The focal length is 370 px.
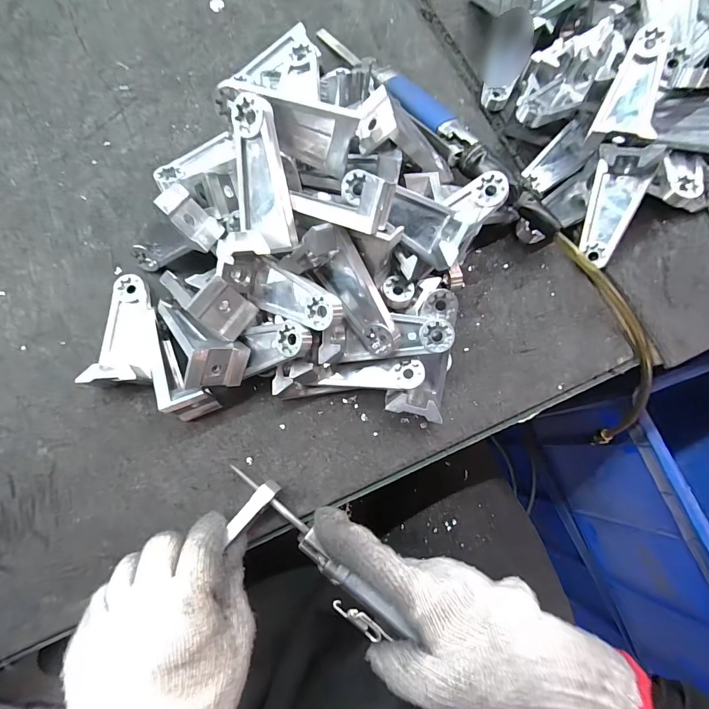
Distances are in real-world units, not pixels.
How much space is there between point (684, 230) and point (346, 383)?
0.346m

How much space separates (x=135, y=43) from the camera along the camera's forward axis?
38.9cm

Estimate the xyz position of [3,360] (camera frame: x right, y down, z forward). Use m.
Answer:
(-0.290, 0.005, 0.308)

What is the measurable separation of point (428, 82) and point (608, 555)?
78.3 centimetres

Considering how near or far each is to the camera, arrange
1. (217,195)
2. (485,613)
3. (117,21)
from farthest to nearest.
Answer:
1. (117,21)
2. (217,195)
3. (485,613)

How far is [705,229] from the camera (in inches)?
13.66

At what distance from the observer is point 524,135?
1.210 ft

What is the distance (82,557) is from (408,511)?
0.287 meters

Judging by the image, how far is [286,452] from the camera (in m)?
0.299

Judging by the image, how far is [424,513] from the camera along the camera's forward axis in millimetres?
394

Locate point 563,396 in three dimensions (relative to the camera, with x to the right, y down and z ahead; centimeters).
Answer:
(17.8, 3.6, 31.7)

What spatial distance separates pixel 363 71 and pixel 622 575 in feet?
2.730

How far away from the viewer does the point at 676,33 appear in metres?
0.307

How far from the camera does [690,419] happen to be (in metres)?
0.790

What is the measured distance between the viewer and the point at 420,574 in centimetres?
23.5

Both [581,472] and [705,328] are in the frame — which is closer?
[705,328]

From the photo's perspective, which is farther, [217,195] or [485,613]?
[217,195]

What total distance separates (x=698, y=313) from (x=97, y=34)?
2.107 ft

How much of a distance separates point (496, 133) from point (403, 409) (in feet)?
0.981

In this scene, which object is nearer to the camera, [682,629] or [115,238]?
[115,238]

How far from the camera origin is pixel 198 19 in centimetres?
39.7

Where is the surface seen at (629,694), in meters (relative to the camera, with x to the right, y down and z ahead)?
(0.146, 0.180, 0.198)

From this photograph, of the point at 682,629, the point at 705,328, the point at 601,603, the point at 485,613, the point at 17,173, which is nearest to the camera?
the point at 485,613
